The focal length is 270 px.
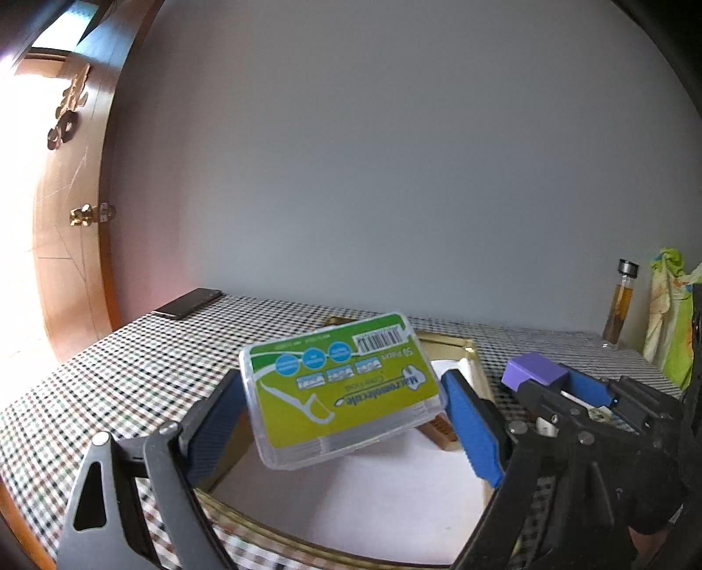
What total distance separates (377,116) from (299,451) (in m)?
0.539

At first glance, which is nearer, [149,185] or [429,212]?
[429,212]

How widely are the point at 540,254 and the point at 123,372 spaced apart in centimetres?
74.6

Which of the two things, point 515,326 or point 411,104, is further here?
point 515,326

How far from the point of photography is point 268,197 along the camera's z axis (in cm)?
50.9

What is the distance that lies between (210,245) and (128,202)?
36.1 cm

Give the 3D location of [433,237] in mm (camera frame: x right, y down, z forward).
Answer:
(171, -117, 483)

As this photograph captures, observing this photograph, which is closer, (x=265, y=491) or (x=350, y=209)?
(x=265, y=491)

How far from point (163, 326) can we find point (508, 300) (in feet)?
2.166

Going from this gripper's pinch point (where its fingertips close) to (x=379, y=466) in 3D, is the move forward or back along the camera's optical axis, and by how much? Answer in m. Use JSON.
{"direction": "forward", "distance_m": 0.049}

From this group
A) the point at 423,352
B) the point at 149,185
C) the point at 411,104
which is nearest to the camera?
the point at 423,352

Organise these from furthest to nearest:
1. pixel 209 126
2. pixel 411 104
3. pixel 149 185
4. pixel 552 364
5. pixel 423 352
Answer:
pixel 149 185, pixel 209 126, pixel 411 104, pixel 552 364, pixel 423 352

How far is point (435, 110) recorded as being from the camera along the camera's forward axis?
0.403 metres

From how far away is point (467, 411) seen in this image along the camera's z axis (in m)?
0.082

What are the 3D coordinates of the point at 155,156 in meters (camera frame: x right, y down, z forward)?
(-0.505, -0.383, 0.512)

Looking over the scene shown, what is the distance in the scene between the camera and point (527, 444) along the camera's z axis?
2.28 inches

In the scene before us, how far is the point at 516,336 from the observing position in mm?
448

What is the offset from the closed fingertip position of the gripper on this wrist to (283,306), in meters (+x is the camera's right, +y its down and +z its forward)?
(-0.117, -0.019, 0.382)

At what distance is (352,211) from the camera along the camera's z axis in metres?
0.494

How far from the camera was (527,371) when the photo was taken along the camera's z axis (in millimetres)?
138

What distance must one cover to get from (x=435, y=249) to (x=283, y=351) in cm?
45.1

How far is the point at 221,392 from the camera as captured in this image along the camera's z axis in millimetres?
86

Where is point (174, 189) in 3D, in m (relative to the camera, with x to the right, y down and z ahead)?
(-0.421, -0.272, 0.532)

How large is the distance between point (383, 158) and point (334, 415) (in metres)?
0.483

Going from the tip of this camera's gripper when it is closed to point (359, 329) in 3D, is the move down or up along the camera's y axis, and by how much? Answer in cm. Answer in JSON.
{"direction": "up", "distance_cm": 2.2}

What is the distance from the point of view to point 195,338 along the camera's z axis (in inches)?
13.91

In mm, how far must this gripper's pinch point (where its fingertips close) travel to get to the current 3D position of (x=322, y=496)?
106
